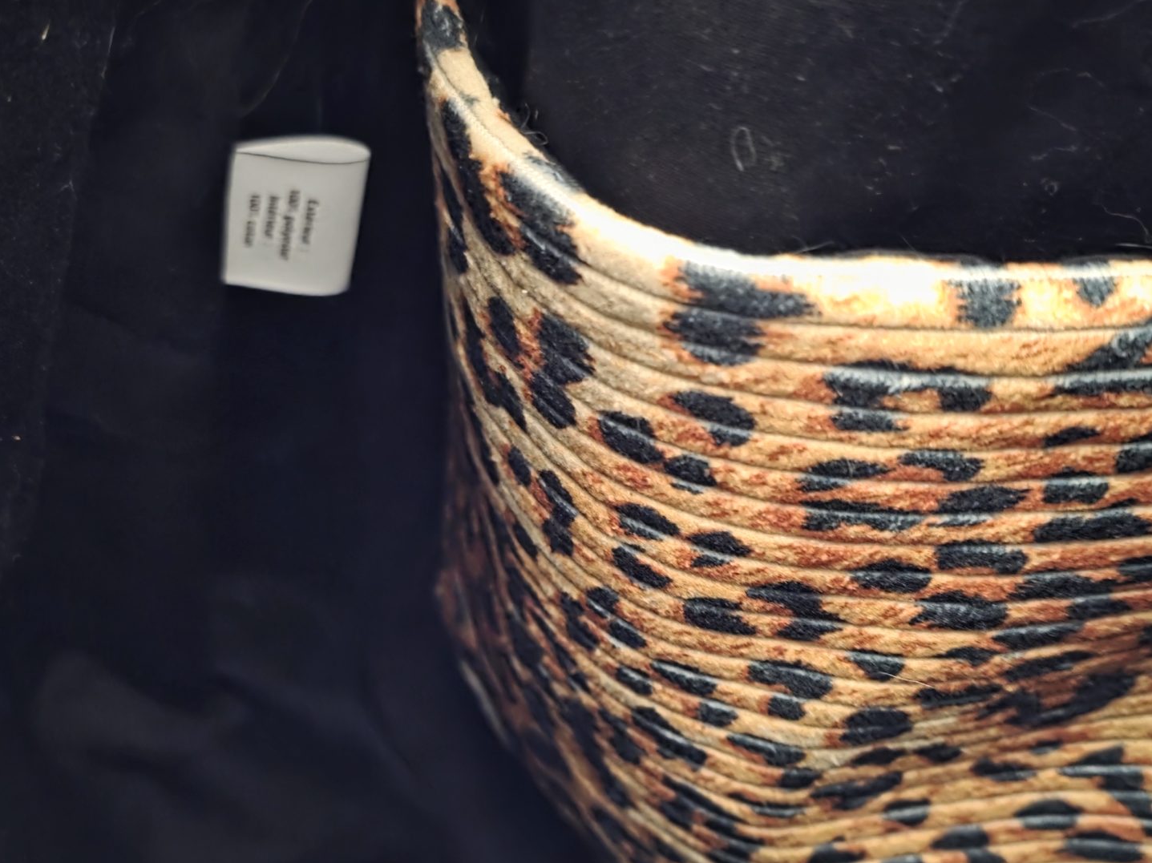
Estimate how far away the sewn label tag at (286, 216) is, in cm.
24.5
